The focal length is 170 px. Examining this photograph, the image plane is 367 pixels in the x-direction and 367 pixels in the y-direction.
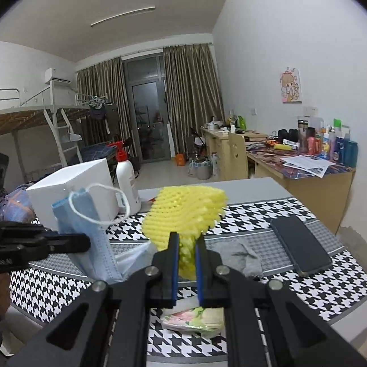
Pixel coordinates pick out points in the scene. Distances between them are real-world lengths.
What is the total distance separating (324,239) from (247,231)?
0.18m

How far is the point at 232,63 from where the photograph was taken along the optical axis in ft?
7.50

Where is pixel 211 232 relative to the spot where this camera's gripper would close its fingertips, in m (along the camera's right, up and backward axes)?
(0.058, -0.061, -0.230)

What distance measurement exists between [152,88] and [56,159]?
2.56 meters

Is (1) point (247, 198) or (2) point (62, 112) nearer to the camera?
(1) point (247, 198)

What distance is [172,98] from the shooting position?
3.46 meters

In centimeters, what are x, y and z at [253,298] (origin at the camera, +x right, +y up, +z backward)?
(3.1, -5.0, -5.9)

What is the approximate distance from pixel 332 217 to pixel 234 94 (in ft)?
8.43

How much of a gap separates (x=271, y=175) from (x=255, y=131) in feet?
5.05

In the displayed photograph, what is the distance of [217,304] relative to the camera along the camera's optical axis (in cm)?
6.4

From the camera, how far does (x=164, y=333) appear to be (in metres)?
0.16

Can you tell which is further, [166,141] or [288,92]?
[166,141]

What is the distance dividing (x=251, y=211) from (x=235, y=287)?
1.242 ft

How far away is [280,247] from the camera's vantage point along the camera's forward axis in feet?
0.92

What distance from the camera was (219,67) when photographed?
301.3 centimetres

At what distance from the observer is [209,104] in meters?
3.51

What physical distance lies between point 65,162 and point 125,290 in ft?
6.67

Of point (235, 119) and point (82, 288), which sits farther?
point (235, 119)

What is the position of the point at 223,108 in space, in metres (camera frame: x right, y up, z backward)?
(0.858, 1.665, -3.500)

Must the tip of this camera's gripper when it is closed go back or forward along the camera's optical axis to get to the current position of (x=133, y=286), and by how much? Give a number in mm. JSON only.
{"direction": "back", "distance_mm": 63}

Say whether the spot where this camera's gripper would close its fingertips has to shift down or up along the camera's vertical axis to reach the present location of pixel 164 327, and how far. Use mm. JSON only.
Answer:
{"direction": "down", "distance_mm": 133}

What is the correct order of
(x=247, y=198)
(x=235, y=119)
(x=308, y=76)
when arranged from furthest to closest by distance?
(x=235, y=119) > (x=308, y=76) > (x=247, y=198)

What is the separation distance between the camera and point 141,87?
3507mm

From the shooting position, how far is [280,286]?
59 mm

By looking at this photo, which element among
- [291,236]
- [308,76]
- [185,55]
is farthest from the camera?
[185,55]

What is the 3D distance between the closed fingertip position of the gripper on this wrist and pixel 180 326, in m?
0.12

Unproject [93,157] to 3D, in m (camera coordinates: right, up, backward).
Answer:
(-1.730, 0.517, -3.013)
